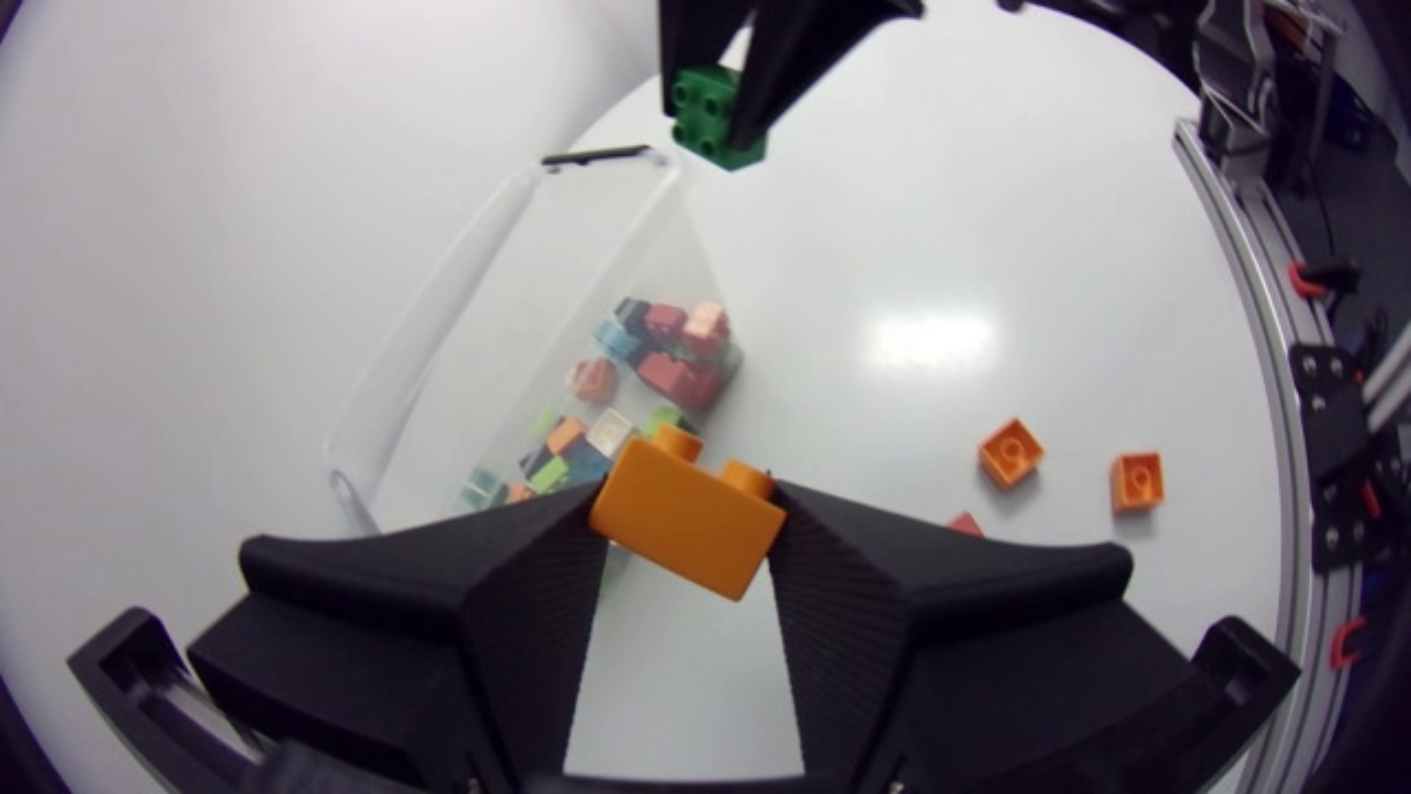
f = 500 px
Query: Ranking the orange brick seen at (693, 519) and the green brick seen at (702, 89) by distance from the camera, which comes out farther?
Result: green brick
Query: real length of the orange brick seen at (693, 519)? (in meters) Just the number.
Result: 0.031
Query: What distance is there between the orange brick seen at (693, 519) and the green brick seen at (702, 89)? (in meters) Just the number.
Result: 0.141
